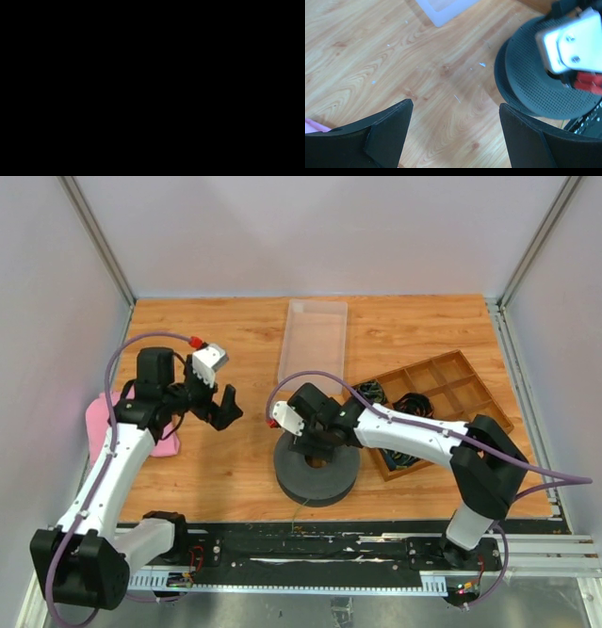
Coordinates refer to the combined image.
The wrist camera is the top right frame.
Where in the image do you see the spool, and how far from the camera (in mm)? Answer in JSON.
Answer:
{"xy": [529, 80], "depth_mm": 267}

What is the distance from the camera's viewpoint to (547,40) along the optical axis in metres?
0.134

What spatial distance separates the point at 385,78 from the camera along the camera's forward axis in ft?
1.024

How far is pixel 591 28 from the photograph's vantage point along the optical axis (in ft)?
0.405

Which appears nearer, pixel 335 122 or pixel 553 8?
pixel 553 8

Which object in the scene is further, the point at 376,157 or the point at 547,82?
the point at 547,82

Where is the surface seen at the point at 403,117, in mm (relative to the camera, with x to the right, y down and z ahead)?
(-44, 27, 127)

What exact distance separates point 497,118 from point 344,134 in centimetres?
29.8

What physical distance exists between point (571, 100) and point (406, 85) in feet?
1.032

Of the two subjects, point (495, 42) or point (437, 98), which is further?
point (495, 42)

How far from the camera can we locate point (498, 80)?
32.5 centimetres

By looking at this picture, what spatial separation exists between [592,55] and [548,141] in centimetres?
11.0

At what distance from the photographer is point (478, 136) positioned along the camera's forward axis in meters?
0.316

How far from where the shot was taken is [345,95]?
30.2 centimetres

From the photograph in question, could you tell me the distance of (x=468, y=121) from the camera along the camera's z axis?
317 mm

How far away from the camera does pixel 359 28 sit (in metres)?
0.319

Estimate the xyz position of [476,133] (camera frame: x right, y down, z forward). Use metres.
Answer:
(0.043, 0.100, 0.316)

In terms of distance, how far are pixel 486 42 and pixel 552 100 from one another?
17.9cm
